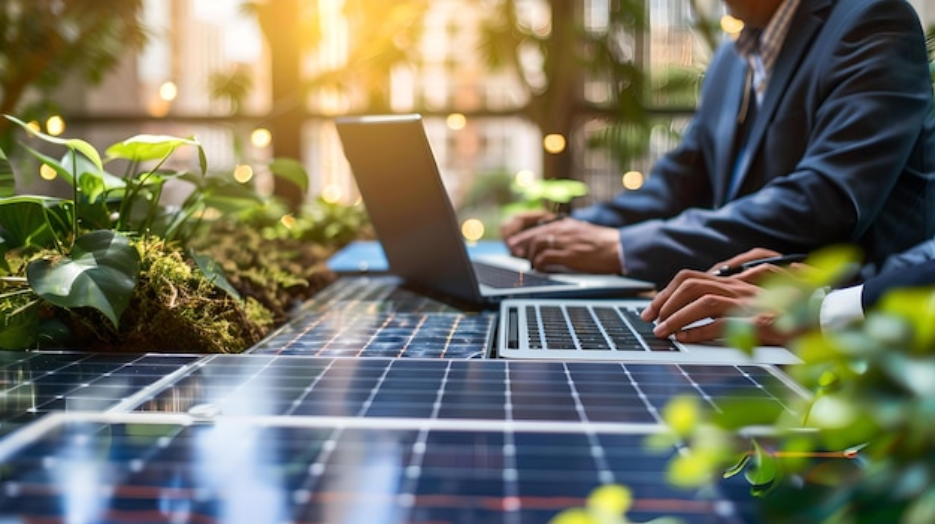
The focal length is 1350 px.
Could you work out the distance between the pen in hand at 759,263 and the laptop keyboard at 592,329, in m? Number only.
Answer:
0.22
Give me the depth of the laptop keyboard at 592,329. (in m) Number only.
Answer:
1.27
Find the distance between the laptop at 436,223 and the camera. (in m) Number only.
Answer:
1.45
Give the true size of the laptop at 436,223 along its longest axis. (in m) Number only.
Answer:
0.38
